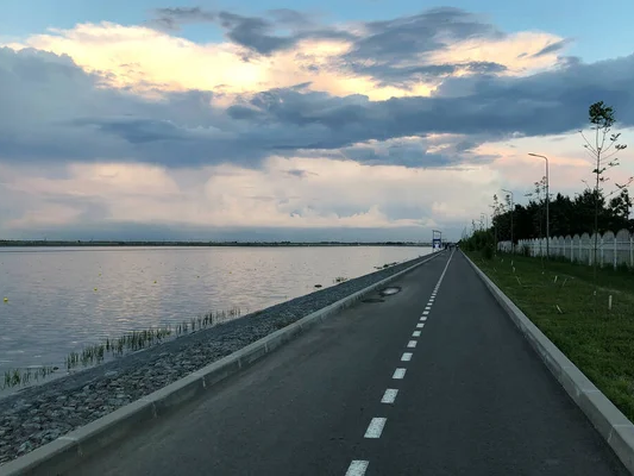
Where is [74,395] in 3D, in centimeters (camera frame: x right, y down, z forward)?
(-325, 211, 852)

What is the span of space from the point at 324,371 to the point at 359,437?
3586 millimetres

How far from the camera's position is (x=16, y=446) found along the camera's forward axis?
6.18 metres

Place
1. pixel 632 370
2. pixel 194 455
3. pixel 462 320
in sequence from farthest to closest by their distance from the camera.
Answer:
1. pixel 462 320
2. pixel 632 370
3. pixel 194 455

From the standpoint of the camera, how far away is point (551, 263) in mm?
54128

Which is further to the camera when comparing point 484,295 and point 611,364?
point 484,295

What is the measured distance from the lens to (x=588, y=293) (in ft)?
76.5

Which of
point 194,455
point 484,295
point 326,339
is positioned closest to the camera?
point 194,455

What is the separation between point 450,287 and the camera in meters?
30.4

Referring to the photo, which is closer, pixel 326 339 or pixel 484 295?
pixel 326 339

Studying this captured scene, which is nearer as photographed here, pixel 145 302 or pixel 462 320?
pixel 462 320

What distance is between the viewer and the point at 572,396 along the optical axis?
7.89 meters

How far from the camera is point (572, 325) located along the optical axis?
14241 millimetres

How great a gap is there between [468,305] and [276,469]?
16765 millimetres

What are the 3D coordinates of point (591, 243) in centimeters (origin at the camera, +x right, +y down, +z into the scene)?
(1925, 38, 4371)

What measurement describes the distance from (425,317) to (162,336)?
8.27 metres

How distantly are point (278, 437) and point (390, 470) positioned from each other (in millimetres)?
1408

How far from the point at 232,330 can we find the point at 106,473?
11467mm

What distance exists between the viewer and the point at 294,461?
18.3 feet

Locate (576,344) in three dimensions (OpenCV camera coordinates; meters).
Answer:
(4.74, 1.95, 11.40)

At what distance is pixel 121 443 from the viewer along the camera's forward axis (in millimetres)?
6238

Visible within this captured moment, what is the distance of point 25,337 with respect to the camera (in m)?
20.7

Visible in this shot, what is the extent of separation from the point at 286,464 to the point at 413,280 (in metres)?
32.5
